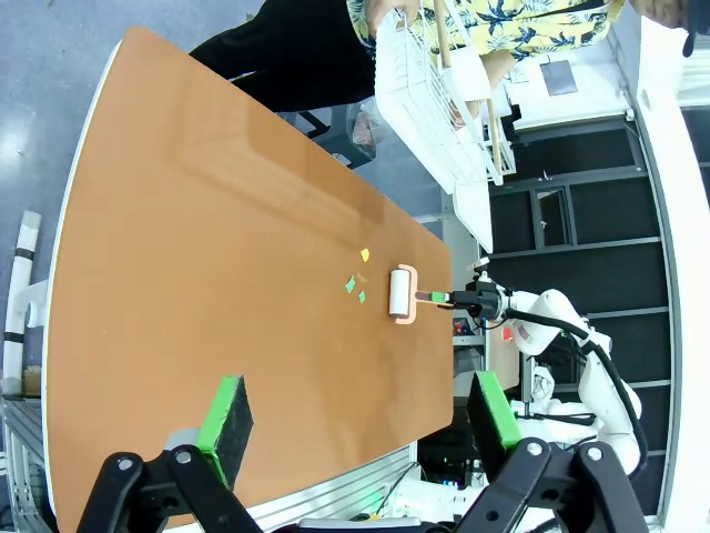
Prompt: Between the spot at pixel [405, 234] and the spot at pixel [667, 424], how far is it? [inches] Reply in plain English.
Response: distance from the spot at pixel [667, 424] to the spot at pixel [405, 234] is roughly 158.8 in

Prompt: So how far away from us is the spot at pixel [113, 89] in this picture? [inches] Reply in plain English.
Response: The spot at pixel [113, 89] sits 14.1 in from the camera.

Prompt: Seen from the camera, which is farther off, the spot at pixel [675, 127] or the spot at pixel [405, 234]? Reply in plain English.
Response: Given the spot at pixel [675, 127] and the spot at pixel [405, 234], the farther one from the lens is the spot at pixel [675, 127].

Prompt: In this picture, how far from the camera is the spot at pixel [594, 130]? [inches] Reply in plain English.
Response: The camera's distance to the spot at pixel [594, 130] comes out to 155.3 in.

Prompt: Is the spot at pixel [667, 424] located more distant from the camera compared to the spot at pixel [69, 262]?
Response: yes

